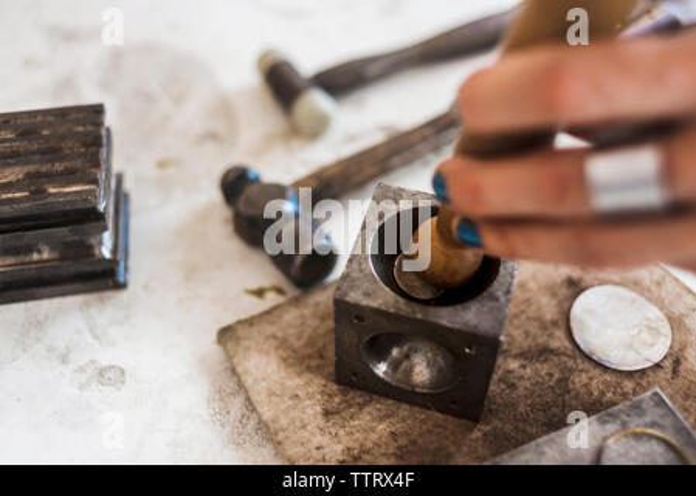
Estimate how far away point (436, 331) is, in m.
0.234
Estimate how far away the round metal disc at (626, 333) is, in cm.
26.2
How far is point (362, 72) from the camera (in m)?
0.365
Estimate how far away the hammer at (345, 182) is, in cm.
30.2
